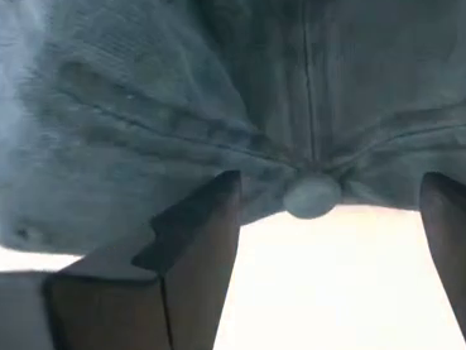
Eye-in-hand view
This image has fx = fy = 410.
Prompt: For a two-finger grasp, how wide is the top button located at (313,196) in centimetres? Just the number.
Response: 1.6

